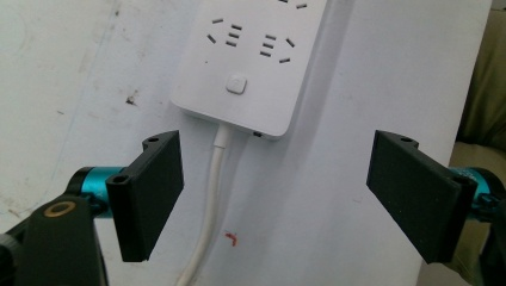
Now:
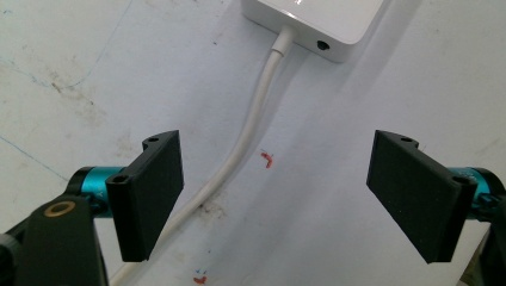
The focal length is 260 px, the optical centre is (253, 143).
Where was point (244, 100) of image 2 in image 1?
[200, 189]
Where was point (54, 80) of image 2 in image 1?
[11, 206]
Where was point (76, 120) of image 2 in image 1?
hidden
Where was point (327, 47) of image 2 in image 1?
[262, 135]
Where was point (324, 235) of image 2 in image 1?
out of view
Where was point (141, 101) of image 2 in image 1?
hidden
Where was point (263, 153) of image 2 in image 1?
[227, 233]
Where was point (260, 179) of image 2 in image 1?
[230, 257]
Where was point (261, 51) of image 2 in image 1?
[206, 142]
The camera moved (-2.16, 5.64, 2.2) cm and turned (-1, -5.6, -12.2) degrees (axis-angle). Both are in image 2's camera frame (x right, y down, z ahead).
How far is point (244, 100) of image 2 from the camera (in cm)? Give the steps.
Same point in image 1: (200, 189)
Lens distortion: small
Corrected for the turn = (200, 189) rotated by (1, 5.6, 12.2) degrees = (218, 174)
Shift in y = 174 - 100 = 74 px
Pixels from centre = 174 - 143 = 31 px
Depth = (focal length · move down - pixels from centre · move ahead) / shift = (260 · 5.64 - 31 · 2.2) / 74 = (1466.4 - 68.2) / 74 = 1398.2 / 74 = 18.9 cm
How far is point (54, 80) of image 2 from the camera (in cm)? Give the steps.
Same point in image 1: (11, 206)
Lens distortion: small
Corrected for the turn = (11, 206) rotated by (1, 5.6, 12.2) degrees = (48, 151)
Shift in y = 151 - 80 = 71 px
Pixels from centre = 151 - 143 = 8 px
Depth = (focal length · move down - pixels from centre · move ahead) / shift = (260 · 5.64 - 8 · 2.2) / 71 = (1466.4 - 17.6) / 71 = 1448.8 / 71 = 20.4 cm
